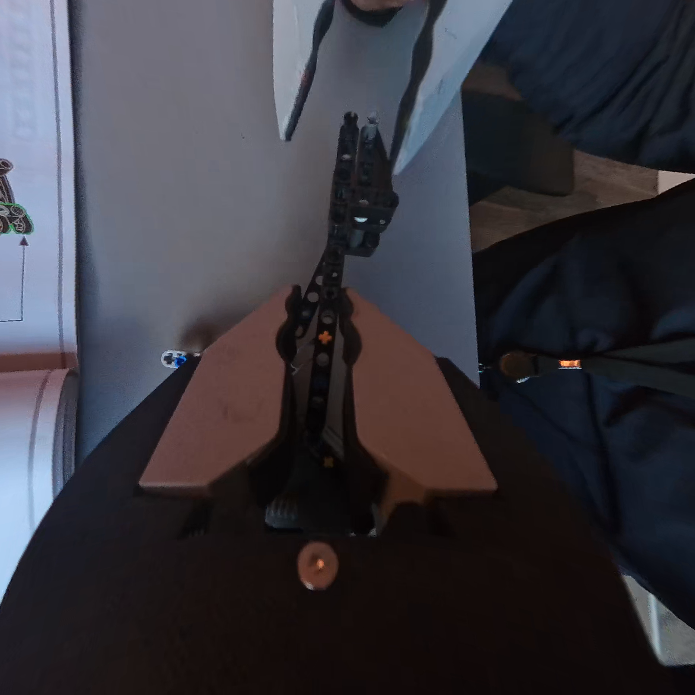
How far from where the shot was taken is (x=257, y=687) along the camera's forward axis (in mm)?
42

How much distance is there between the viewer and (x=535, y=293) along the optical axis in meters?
0.347

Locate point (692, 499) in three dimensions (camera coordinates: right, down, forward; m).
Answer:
(0.231, 0.101, 0.262)

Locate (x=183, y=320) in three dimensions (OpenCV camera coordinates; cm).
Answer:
(-7.7, -1.3, 15.6)

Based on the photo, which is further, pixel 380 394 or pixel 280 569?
pixel 380 394

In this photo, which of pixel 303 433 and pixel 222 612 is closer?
pixel 222 612

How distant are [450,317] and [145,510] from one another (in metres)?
0.204

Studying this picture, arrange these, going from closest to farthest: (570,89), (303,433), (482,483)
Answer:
(482,483) < (303,433) < (570,89)

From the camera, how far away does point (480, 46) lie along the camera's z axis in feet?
0.380

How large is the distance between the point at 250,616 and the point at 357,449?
0.109ft

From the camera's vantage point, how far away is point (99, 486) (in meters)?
0.062

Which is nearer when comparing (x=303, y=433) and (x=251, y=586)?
(x=251, y=586)

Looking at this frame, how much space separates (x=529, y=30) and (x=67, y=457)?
0.391m

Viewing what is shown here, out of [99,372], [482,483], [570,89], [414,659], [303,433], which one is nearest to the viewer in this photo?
[414,659]

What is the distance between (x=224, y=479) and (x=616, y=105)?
16.41 inches

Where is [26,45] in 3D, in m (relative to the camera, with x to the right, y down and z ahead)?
(-0.134, -0.126, 0.127)

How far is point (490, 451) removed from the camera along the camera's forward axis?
0.074 metres

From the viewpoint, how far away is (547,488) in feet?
0.226

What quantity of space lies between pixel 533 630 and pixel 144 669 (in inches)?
1.88

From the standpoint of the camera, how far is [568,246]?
13.77 inches

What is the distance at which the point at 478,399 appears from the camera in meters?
0.086

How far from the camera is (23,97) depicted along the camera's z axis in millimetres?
127

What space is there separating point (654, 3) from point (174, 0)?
34.1 centimetres
